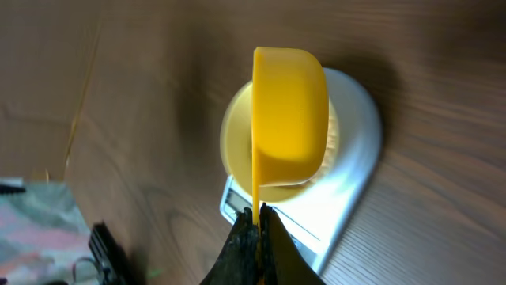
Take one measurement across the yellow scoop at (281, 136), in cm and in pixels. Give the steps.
Real size ≈ 3.0 cm
Endpoints: (251, 136), (326, 136)
Size in pixels = 326 - 251 = 75 px
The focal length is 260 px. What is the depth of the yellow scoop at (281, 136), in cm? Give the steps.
Depth = focal length · real size / size in pixels = 260 · 3.0 / 75 = 10.4 cm
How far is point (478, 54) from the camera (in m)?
0.210
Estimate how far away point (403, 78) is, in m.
0.243
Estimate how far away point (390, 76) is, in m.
0.250
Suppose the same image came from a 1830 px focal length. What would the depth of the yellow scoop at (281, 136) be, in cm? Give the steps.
Depth = focal length · real size / size in pixels = 1830 · 3.0 / 75 = 73.2 cm
